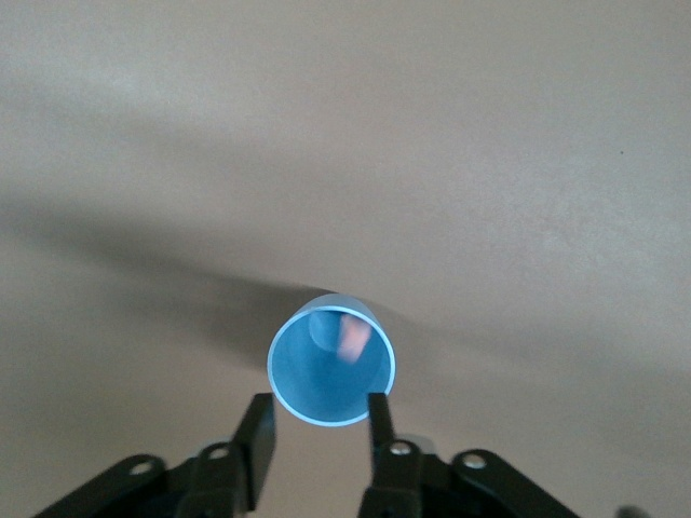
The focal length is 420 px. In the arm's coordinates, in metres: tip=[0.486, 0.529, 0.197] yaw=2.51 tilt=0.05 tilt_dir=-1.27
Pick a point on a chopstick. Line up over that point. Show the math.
Chopstick: at (351, 336)
Spot straight below the gripper: (342, 313)
Gap right in the picture ≈ 0.007 m
Gap up in the picture ≈ -0.018 m
Picture right, in the arm's axes = (cos(yaw), sin(yaw)) = (cos(2.51), sin(2.51)) = (-0.807, 0.590)
Picture up, in the arm's axes = (-sin(yaw), cos(yaw)) = (-0.590, -0.807)
Move = gap right · picture right + gap up · picture up = 0.007 · (-0.807, 0.590) + (-0.018) · (-0.590, -0.807) = (0.005, 0.019) m
Target = tip + move = (0.486, 0.529) + (0.005, 0.019) = (0.491, 0.548) m
Distance to move = √(0.005² + 0.019²) = 0.01965 m
Lined up already (within 0.02 m)? 0.01965 < 0.02, so yes
